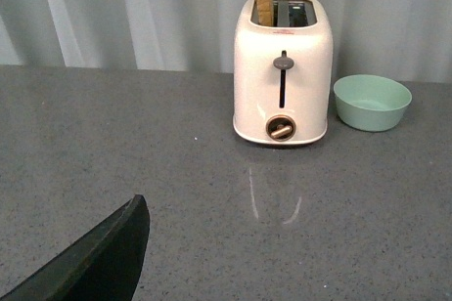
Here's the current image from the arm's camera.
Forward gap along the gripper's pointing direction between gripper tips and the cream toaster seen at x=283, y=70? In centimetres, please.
36.2 centimetres

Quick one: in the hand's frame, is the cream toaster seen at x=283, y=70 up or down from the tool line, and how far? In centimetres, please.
10.3 centimetres down

